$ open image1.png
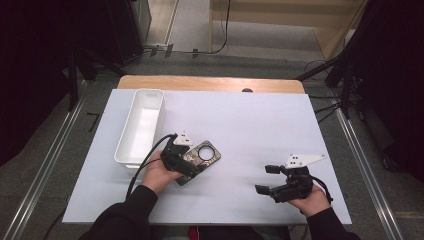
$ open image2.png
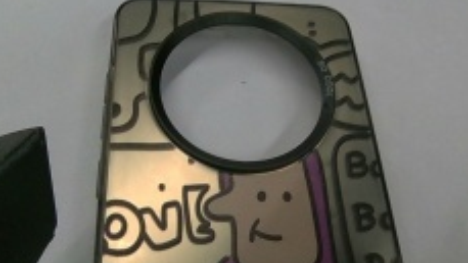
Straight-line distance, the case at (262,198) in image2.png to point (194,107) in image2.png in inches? 1.6 inches.
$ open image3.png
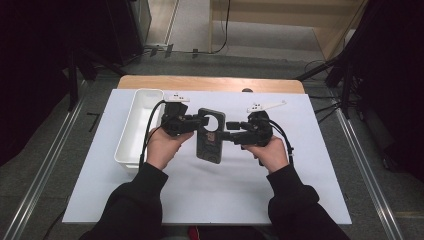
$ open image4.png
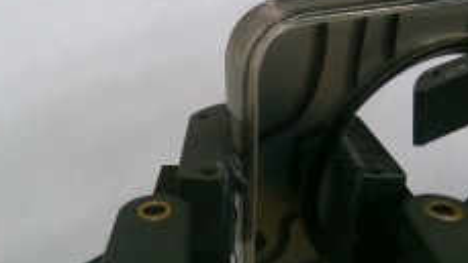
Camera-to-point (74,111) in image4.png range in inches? 10.5 inches.
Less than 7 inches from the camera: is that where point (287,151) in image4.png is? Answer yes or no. Yes.
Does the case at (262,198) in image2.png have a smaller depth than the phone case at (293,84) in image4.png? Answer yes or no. No.
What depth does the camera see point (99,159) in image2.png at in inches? 5.2 inches.
